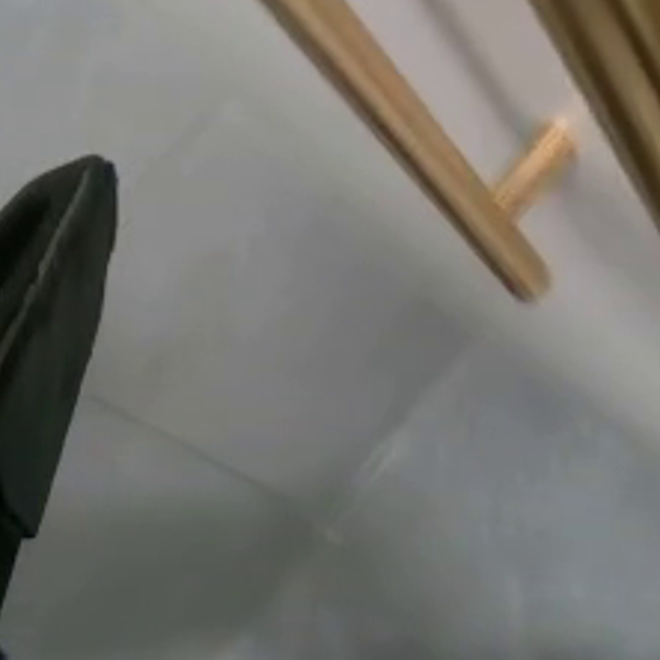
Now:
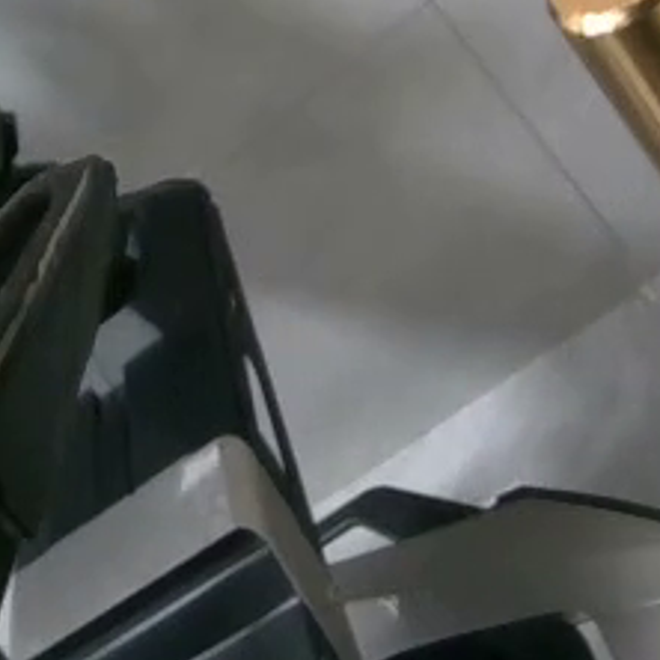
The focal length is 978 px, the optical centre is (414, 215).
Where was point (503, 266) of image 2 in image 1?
[170, 565]
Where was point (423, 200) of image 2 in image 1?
[60, 536]
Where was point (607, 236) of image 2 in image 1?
[271, 499]
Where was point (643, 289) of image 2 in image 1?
[324, 533]
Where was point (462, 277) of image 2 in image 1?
[128, 593]
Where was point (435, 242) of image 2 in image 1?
[87, 570]
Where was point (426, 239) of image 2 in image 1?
[76, 571]
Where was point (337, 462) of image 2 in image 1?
out of view
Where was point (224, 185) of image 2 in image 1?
out of view
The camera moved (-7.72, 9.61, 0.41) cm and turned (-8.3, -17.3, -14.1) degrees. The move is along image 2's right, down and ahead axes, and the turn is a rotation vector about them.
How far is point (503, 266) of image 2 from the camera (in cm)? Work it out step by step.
Same point in image 1: (170, 565)
Lens distortion: small
With the camera's turn undone = (170, 565) rotated by (8.3, 17.3, 14.1) degrees = (416, 373)
Parallax in y = 373 - 266 = 107 px
Pixels from centre = 373 - 215 = 158 px
Depth = (focal length * move down - pixels from centre * move ahead) / parallax = (978 * 9.61 - 158 * 0.41) / 107 = (9398.58 - 64.78) / 107 = 9333.8 / 107 = 87.2 cm
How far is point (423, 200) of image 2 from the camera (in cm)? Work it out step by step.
Same point in image 1: (60, 536)
Lens distortion: small
With the camera's turn undone = (60, 536) rotated by (8.3, 17.3, 14.1) degrees = (329, 318)
Parallax in y = 318 - 200 = 118 px
Pixels from centre = 318 - 215 = 103 px
Depth = (focal length * move down - pixels from centre * move ahead) / parallax = (978 * 9.61 - 103 * 0.41) / 118 = (9398.58 - 42.23) / 118 = 9356.35 / 118 = 79.3 cm
